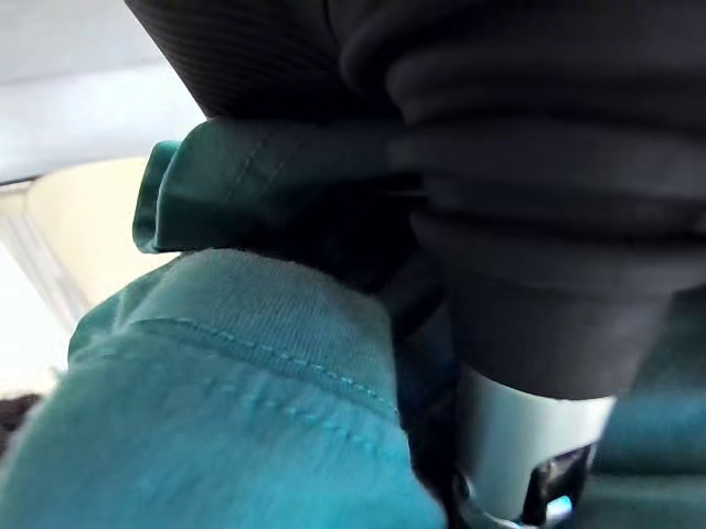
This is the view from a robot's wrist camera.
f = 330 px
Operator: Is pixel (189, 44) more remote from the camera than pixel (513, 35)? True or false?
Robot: true
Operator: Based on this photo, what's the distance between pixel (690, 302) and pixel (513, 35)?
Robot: roughly 6.8 cm
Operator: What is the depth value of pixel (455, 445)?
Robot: roughly 7.8 cm
